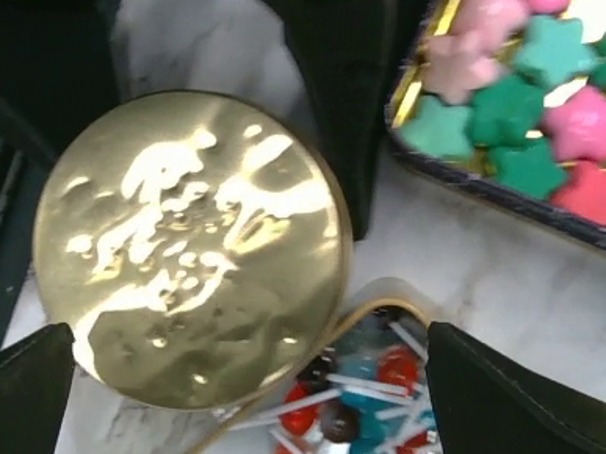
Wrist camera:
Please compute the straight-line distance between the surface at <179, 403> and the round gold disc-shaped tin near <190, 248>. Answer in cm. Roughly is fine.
~4 cm
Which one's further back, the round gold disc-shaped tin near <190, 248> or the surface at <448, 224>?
The surface at <448, 224>
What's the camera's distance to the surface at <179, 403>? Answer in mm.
~154 mm
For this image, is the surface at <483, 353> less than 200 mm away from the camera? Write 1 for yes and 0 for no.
1
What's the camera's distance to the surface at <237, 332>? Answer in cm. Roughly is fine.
~15 cm
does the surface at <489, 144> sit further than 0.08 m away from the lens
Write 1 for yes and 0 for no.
1
